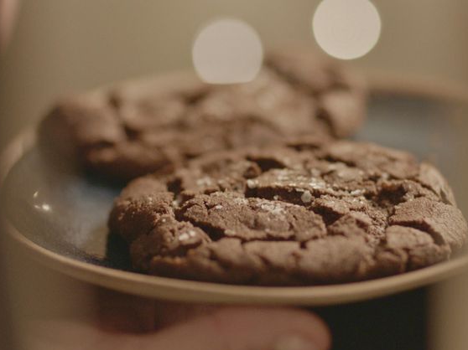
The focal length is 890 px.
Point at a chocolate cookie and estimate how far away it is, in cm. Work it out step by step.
Pixel: (290, 216)
Opposite edges: (109, 223), (459, 211)
Apparent span = √((459 - 109)² + (223 - 211)²) = 350 px
Physical span ≈ 9.7 cm
Depth = focal length × physical span / apparent span = 890 × 9.7 / 350 = 24.7 cm
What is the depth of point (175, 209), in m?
0.256
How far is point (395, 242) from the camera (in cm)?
23.2
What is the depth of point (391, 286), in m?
0.212
